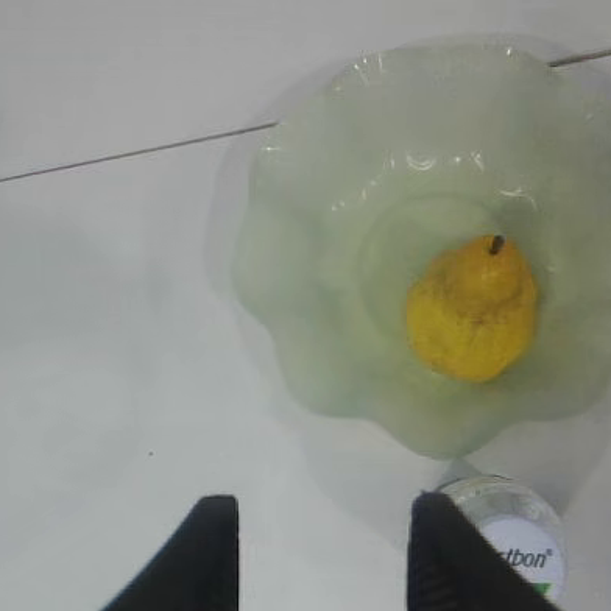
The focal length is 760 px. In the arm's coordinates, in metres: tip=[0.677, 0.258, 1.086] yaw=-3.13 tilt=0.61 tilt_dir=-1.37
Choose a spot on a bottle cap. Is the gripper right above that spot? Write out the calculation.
Bottle cap: pixel (516, 538)
Where the gripper would land: (387, 533)
Gap right in the picture ~ 0.046 m
Gap up in the picture ~ 0.000 m
Picture right, in the arm's axes = (cos(yaw), sin(yaw)) = (cos(-3.13), sin(-3.13)) = (-1.000, -0.012)
Picture up, in the arm's axes = (-sin(yaw), cos(yaw)) = (0.012, -1.000)
Move = gap right * picture right + gap up * picture up = 0.046 * (-1.000, -0.012) + 0.000 * (0.012, -1.000) = (-0.046, -0.001) m
Target = tip + move = (0.677, 0.258) + (-0.046, -0.001) = (0.631, 0.257) m
Length of the move = sqrt((-0.046)**2 + (-0.001)**2) = 0.046 m
Lined up (within 0.02 m)? 0.046 >= 0.02, so no
